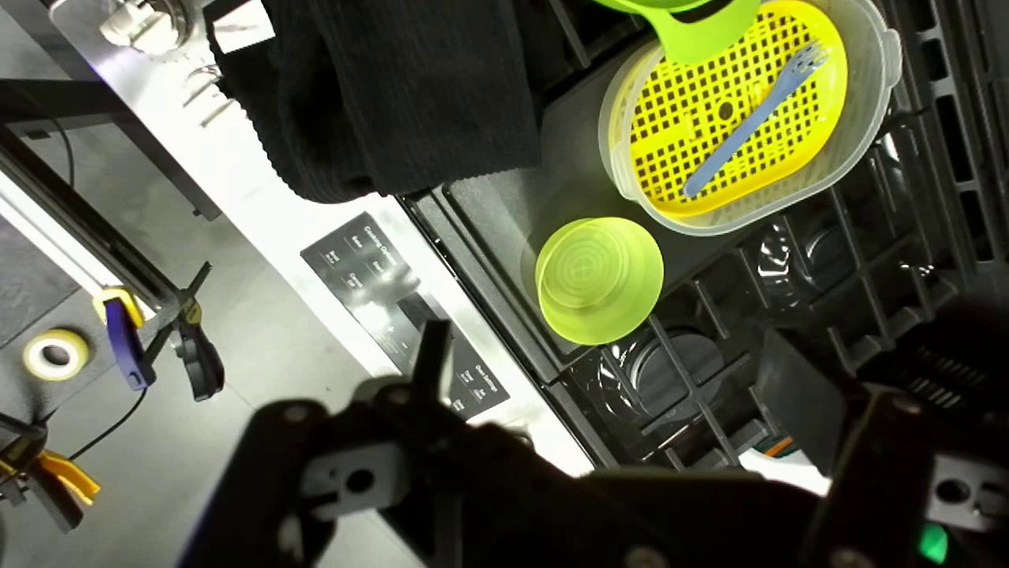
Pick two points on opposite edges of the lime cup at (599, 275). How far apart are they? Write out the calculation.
True size ~ 11.9 cm
Edges: (599, 218), (599, 345)
Size in the image = 345 - 218 = 127 px
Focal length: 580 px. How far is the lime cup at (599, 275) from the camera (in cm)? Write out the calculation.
Depth = focal length * true size / size in the image = 580 * 11.9 / 127 = 54.3 cm
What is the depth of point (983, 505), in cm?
11.3
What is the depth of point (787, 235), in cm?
63.2
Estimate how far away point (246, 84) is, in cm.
41.8
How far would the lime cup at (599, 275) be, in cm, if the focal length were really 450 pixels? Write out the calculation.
Depth = focal length * true size / size in the image = 450 * 11.9 / 127 = 42.2 cm
